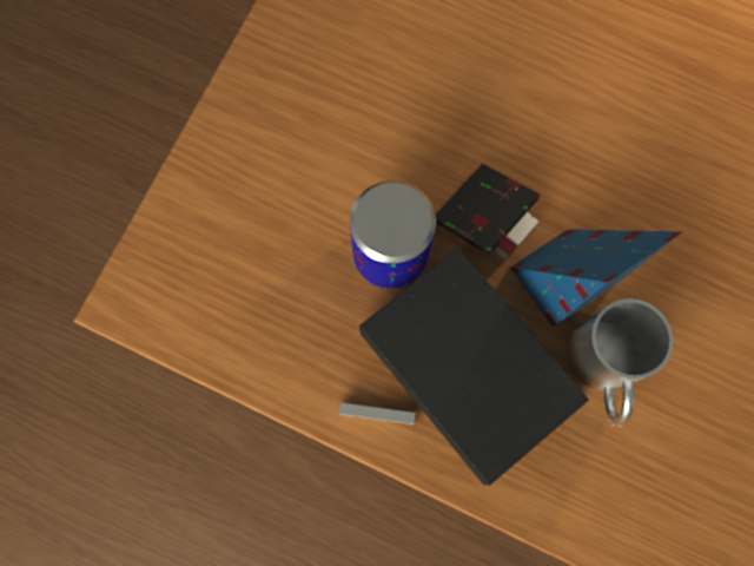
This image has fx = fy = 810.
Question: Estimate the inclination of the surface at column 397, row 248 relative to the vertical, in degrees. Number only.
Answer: 90

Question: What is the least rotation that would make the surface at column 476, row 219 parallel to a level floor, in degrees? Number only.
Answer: 26

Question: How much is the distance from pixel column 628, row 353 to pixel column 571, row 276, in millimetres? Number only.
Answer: 159

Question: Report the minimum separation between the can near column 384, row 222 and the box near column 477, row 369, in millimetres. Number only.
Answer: 7

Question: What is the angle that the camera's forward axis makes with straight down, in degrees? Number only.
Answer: 13

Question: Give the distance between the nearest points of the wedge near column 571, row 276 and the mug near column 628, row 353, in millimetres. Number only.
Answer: 13

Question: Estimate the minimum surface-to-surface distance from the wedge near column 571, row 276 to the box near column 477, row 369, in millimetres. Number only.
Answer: 31

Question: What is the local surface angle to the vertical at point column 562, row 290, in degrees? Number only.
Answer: 0

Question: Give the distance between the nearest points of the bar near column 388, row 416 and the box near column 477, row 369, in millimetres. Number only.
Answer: 8

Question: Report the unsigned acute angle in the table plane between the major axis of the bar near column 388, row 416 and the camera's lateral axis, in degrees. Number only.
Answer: 8

